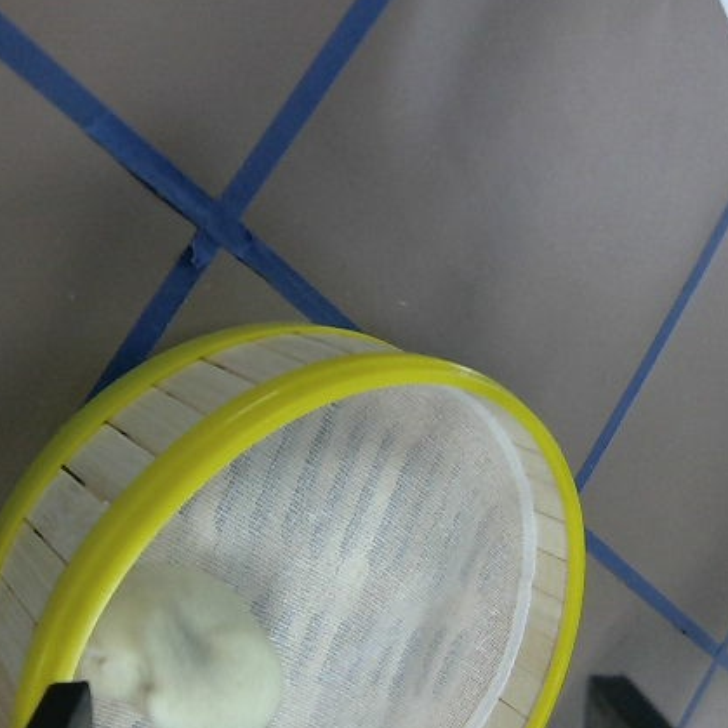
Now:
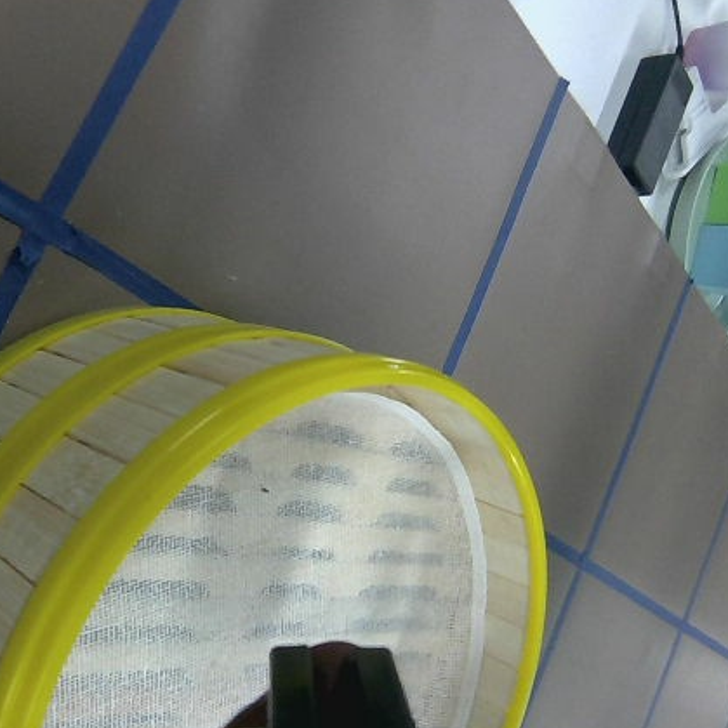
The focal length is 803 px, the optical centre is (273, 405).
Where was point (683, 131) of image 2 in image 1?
out of view
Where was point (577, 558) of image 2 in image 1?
[715, 649]
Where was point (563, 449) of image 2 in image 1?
[719, 527]
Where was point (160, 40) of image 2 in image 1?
[365, 38]
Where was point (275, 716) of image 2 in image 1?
on the gripper
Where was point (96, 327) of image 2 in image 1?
[261, 341]
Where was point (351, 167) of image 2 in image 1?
[542, 195]
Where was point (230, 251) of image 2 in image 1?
[404, 273]
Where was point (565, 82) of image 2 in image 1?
out of view
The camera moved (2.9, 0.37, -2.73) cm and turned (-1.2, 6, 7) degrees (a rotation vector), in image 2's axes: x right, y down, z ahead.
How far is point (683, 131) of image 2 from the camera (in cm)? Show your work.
Match in image 1: out of view, so can't triangulate
Depth: about 70.8 cm
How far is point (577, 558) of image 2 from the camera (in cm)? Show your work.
Match in image 1: (715, 649)
Lens distortion: small
With the camera's turn undone = (715, 649) rotated by (1.2, -6, -7) degrees = (633, 571)
Shift in x = 633 - 577 = 56 px
Pixels from centre = 633 - 273 = 360 px
Depth = (focal length * move right - pixels from centre * move ahead) / shift = (803 * 2.9 - 360 * (-2.73)) / 56 = (2328.7 - (-982.8)) / 56 = 3311.5 / 56 = 59.1 cm
